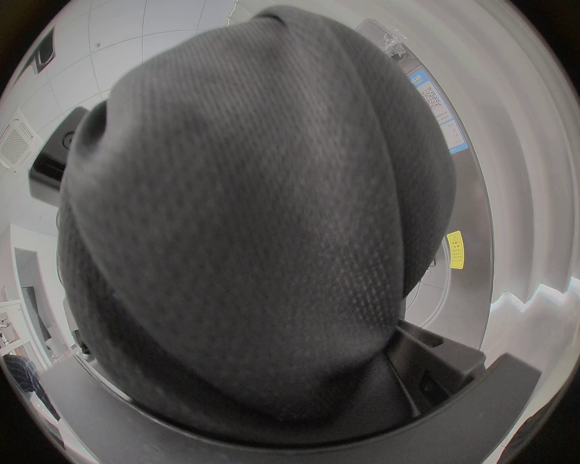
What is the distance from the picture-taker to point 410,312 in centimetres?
23.9

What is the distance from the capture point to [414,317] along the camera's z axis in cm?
23.2
